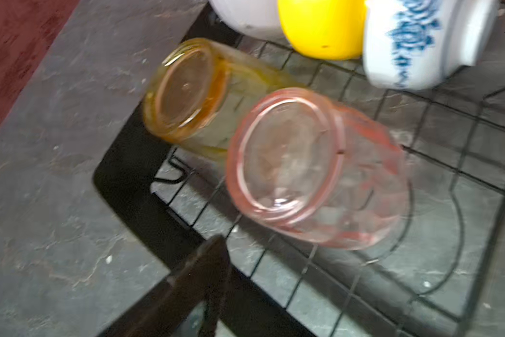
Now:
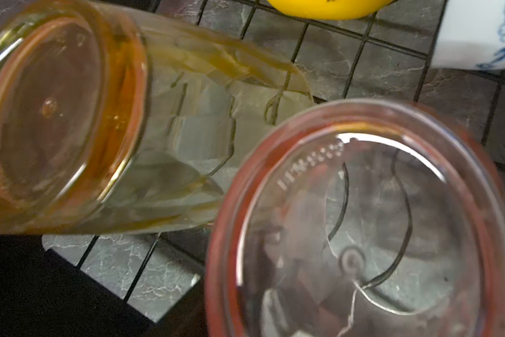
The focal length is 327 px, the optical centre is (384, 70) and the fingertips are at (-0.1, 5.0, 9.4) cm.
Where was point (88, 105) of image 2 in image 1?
[202, 87]
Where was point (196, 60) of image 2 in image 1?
[253, 73]
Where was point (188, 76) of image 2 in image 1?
[248, 79]
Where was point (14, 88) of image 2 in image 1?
[172, 78]
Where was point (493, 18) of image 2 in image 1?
[387, 56]
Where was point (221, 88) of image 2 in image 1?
[262, 86]
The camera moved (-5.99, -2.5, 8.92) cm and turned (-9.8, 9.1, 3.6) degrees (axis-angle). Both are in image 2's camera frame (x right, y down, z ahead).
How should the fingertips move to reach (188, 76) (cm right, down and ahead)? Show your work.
Same point in image 1: (248, 79)
Lens distortion: small
Without the rotation = (248, 79) rotated by (9.8, -9.1, -3.6) degrees = (180, 32)
Disparity in y = 32 - 76 = -44 px
Pixels from centre = 32 - 70 = -38 px
Depth = (focal length · move down - pixels from centre · move ahead) / disparity = (327 · (-2.5) - (-38) · 8.92) / (-44) = (-817.5 - (-338.96)) / (-44) = -478.54 / (-44) = 10.9 cm
Right of the camera = (x - centre x) · depth / focal length = (188 - 384) · 10.9 / 327 = -6.5 cm
Down from the camera = (y - centre y) · depth / focal length = (76 - 70) · 10.9 / 327 = 0.2 cm
From the fingertips = (right, down, depth) - fingertips = (-6.5, 0.2, 10.9) - (-0.1, 5.0, 9.4) = (-6.4, -4.8, 1.5) cm
Between the fingers? no
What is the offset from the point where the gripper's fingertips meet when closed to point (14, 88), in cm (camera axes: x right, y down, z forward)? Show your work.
Same point in image 1: (172, 78)
Lens distortion: small
Without the rotation = (172, 78) rotated by (9.8, -9.1, -3.6) degrees = (86, 36)
Disparity in x = 86 - 14 = 72 px
Pixels from centre = 86 - 384 = -298 px
Depth = (focal length · move right - pixels from centre · move ahead) / disparity = (327 · (-5.99) - (-298) · 8.92) / 72 = (-1958.73 - (-2658.16)) / 72 = 699.43 / 72 = 9.7 cm
Right of the camera = (x - centre x) · depth / focal length = (14 - 384) · 9.7 / 327 = -11.0 cm
Down from the camera = (y - centre y) · depth / focal length = (88 - 70) · 9.7 / 327 = 0.5 cm
From the fingertips = (right, down, depth) - fingertips = (-11.0, 0.5, 9.7) - (-0.1, 5.0, 9.4) = (-10.9, -4.5, 0.3) cm
Between the fingers? no
